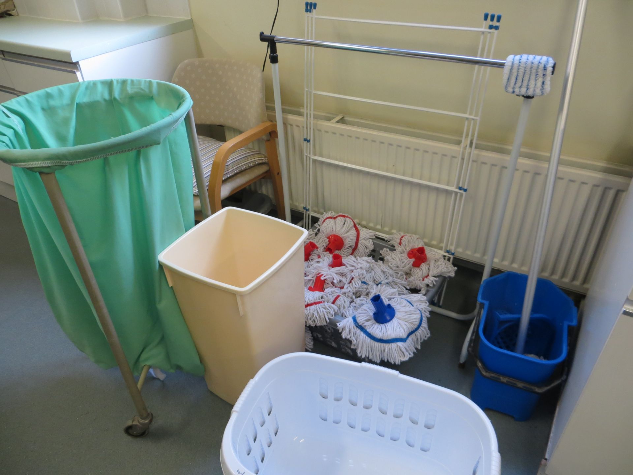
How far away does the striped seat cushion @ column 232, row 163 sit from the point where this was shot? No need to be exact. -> 8 ft
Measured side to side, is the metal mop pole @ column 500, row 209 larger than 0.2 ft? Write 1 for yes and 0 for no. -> 0
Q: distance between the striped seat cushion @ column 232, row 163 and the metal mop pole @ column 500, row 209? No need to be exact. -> 4 ft
